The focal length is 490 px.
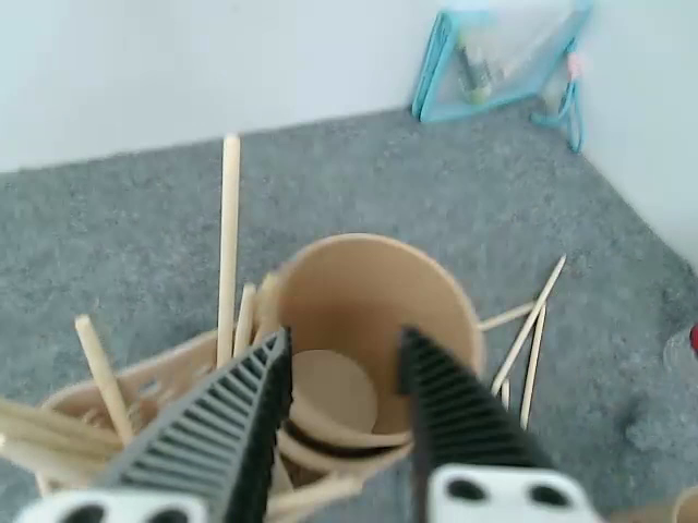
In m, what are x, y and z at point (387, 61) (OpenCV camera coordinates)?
(0.042, -0.209, 0.507)

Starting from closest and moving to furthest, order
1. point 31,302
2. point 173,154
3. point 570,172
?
point 31,302
point 173,154
point 570,172

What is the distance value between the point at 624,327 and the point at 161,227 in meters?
0.416

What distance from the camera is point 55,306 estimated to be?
0.353m

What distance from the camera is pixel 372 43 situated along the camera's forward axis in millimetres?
482

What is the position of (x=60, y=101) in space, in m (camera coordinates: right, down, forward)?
(-0.222, -0.126, 0.383)

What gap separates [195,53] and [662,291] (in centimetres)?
48.3

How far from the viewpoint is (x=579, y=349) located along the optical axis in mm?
428

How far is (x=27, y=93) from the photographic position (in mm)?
368

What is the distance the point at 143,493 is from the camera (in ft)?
0.247

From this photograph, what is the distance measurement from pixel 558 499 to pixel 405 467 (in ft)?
0.926

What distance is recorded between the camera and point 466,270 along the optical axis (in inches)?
17.54

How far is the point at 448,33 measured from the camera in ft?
1.674

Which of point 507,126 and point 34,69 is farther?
point 507,126

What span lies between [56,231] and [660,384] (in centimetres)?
51.4

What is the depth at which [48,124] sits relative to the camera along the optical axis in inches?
15.36

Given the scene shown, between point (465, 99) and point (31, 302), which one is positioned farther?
point (465, 99)
